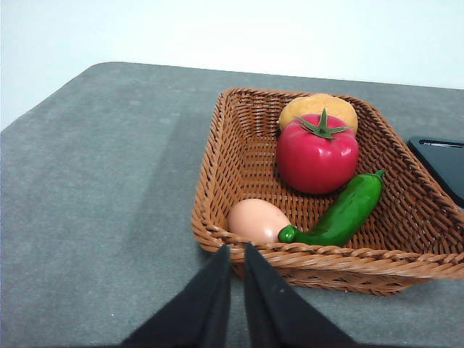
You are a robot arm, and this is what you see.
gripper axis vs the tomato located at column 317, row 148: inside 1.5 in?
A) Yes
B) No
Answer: B
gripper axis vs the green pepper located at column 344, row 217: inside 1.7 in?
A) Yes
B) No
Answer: B
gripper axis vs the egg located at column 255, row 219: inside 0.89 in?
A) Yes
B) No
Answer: B
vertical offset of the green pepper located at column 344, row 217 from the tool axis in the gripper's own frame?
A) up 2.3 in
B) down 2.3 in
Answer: B
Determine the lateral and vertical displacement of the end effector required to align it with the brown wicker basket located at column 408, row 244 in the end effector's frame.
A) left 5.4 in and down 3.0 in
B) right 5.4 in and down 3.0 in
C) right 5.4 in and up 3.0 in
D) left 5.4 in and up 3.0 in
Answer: B
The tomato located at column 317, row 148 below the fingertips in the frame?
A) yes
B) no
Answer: B
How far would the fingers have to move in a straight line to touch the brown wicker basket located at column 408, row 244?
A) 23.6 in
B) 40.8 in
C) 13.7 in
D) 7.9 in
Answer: D
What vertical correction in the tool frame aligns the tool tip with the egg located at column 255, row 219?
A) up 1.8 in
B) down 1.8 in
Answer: B
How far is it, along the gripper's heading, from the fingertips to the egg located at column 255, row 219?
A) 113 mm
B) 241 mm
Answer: A
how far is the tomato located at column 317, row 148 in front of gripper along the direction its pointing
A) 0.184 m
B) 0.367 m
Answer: A
